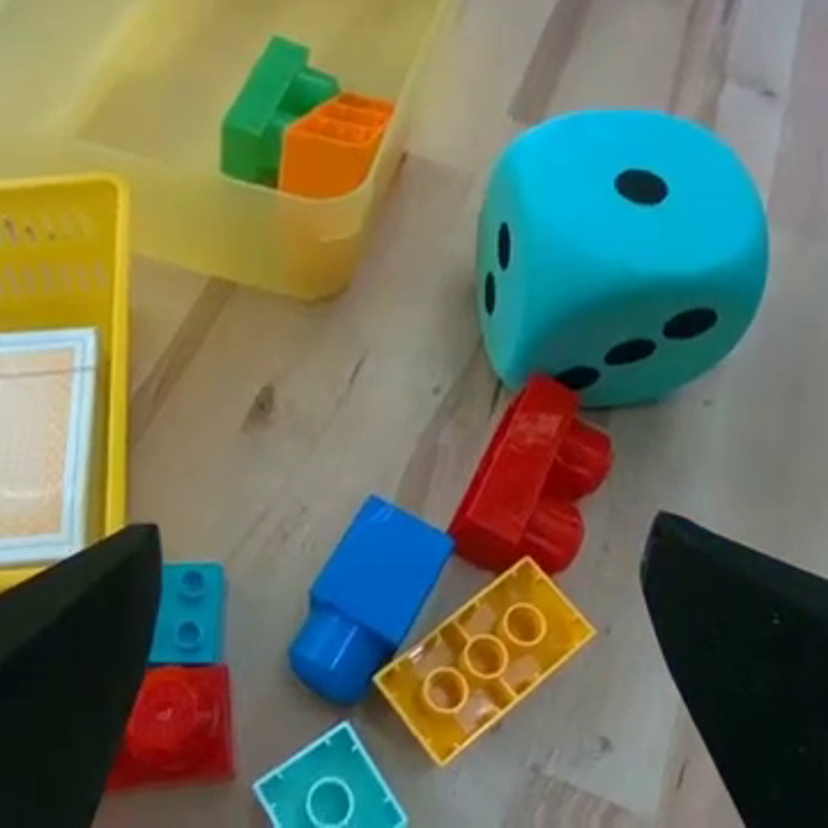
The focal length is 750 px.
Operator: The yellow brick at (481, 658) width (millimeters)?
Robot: About 31 mm.
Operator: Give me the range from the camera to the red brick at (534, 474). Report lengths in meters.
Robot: About 0.246 m.
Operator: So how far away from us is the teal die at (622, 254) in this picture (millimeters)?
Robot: About 227 mm.
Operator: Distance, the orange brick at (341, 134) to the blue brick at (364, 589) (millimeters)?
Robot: About 175 mm.
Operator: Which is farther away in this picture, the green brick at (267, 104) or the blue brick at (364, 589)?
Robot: The green brick.
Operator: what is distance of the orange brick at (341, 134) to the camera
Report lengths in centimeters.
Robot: About 29.0 cm.
